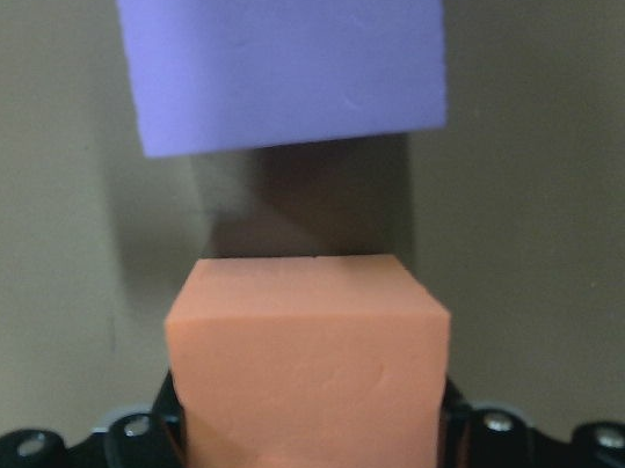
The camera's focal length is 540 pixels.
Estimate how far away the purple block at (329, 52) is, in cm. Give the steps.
Physical size ≈ 6.0 cm
Endpoints: (129, 60), (442, 48)
Size in the image = √((442 - 129)² + (60 - 48)²) = 313 px
Depth = focal length · physical size / size in the image = 540 · 6.0 / 313 = 10.4 cm
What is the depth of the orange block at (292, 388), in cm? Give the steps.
Physical size ≈ 5.8 cm
Endpoints: (176, 388), (442, 388)
Size in the image = 442 - 176 = 266 px
Depth = focal length · physical size / size in the image = 540 · 5.8 / 266 = 11.8 cm
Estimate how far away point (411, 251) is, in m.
0.16
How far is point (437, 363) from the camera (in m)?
0.12
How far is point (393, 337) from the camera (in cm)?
11.5
